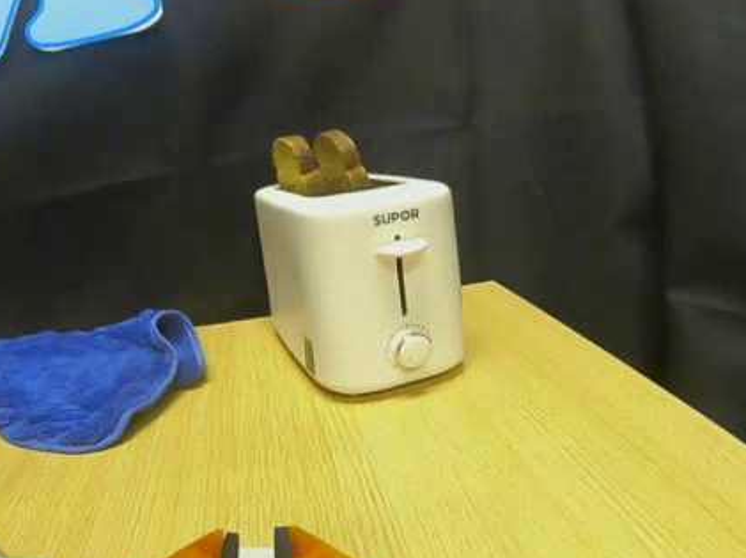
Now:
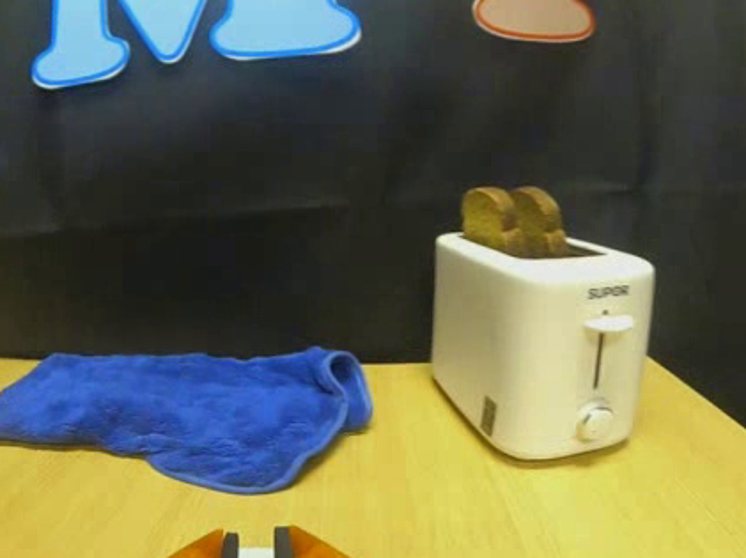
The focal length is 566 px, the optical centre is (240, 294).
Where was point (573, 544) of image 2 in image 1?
[392, 468]
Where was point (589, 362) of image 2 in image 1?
[391, 288]
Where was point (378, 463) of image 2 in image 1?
[209, 413]
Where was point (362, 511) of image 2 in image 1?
[189, 460]
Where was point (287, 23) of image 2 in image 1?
[95, 10]
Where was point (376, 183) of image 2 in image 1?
[193, 150]
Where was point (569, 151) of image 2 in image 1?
[393, 95]
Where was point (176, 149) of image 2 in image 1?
[3, 143]
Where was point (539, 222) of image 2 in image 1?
[338, 161]
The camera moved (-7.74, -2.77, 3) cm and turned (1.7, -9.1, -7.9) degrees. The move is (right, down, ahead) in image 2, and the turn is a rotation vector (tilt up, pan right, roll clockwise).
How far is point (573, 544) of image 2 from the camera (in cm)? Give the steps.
Match in image 1: (392, 468)
Lens distortion: too large to triangulate
Estimated depth ≈ 26.8 cm
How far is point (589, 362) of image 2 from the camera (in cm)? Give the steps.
Match in image 1: (391, 288)
Lens distortion: too large to triangulate
Estimated depth ≈ 34.3 cm
